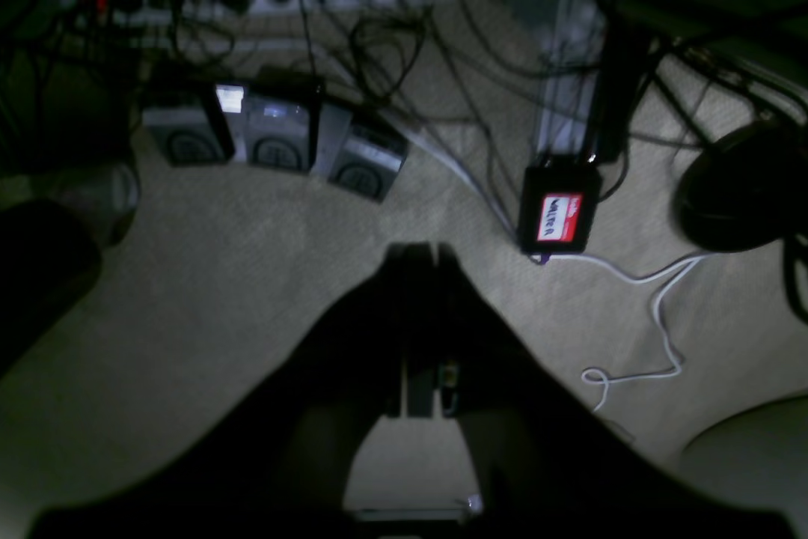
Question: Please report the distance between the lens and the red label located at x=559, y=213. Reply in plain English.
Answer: Seen from the camera, the red label located at x=559, y=213 lies at a depth of 52.9 cm.

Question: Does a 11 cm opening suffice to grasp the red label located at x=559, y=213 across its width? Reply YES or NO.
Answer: YES

